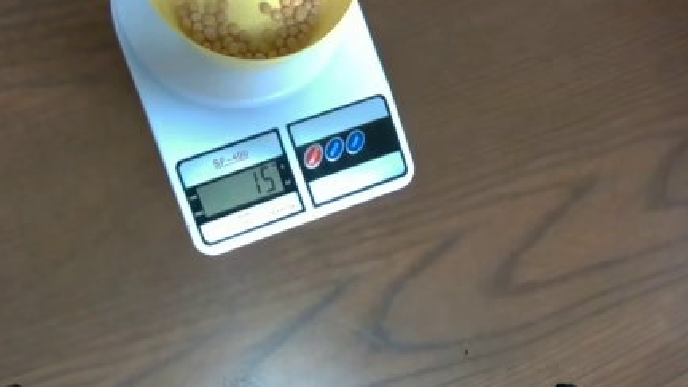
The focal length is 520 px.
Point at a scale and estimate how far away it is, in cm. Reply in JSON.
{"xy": [282, 145], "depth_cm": 32.7}
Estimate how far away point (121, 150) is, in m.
0.335
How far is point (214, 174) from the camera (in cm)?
32.1
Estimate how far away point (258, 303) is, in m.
0.342
